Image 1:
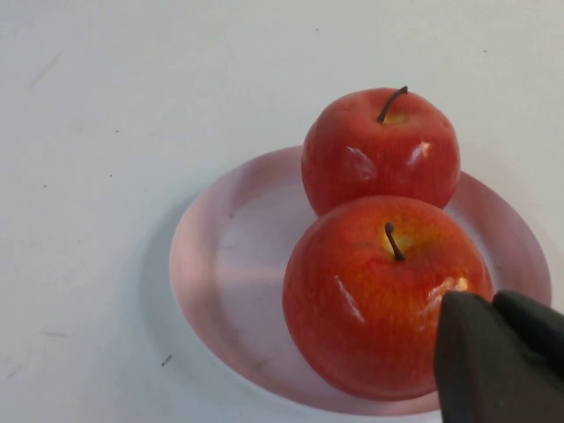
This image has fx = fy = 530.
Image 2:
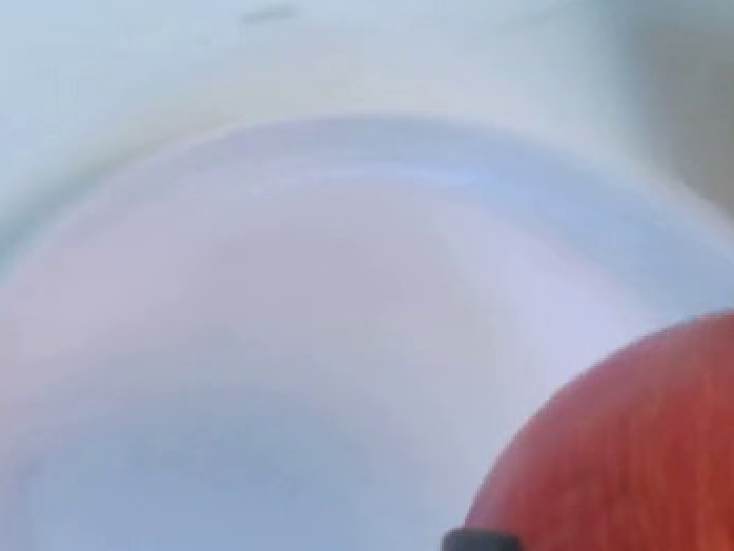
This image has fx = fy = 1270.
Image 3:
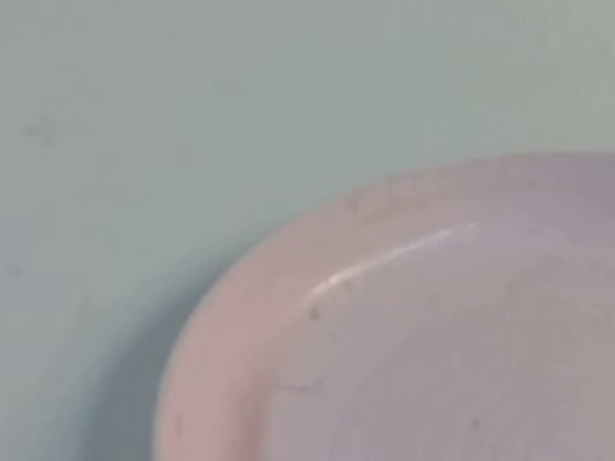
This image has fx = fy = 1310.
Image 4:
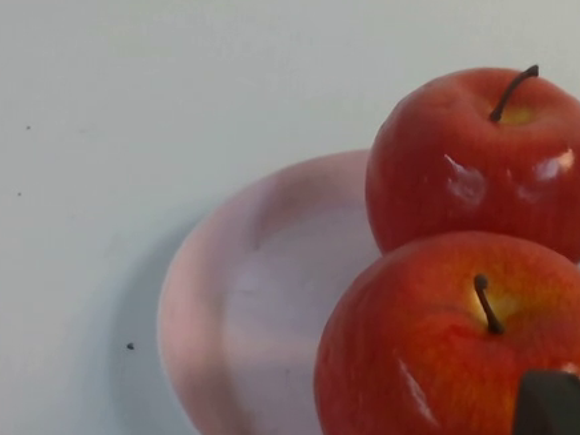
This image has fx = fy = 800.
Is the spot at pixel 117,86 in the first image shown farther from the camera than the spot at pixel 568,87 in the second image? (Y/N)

Y

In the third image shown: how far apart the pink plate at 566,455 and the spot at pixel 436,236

Approx. 7.4 cm

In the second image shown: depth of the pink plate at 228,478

Approx. 24.7 cm

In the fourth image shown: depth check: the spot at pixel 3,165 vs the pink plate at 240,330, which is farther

The spot at pixel 3,165

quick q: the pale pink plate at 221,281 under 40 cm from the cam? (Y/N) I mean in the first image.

Y

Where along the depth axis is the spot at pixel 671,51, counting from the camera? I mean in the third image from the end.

Approx. 22.2 cm

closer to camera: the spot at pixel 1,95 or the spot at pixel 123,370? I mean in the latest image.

The spot at pixel 123,370

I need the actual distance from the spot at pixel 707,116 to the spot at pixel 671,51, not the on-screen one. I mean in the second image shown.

Approx. 1.3 cm

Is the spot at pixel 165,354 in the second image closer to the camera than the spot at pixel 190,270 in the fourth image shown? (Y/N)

Y

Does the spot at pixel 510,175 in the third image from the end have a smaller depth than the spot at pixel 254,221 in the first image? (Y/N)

Y

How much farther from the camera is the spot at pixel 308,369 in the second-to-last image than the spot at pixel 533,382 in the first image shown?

22.6 cm

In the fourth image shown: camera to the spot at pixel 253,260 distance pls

Approx. 30.7 cm

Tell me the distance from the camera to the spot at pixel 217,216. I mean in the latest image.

Approx. 30.7 cm

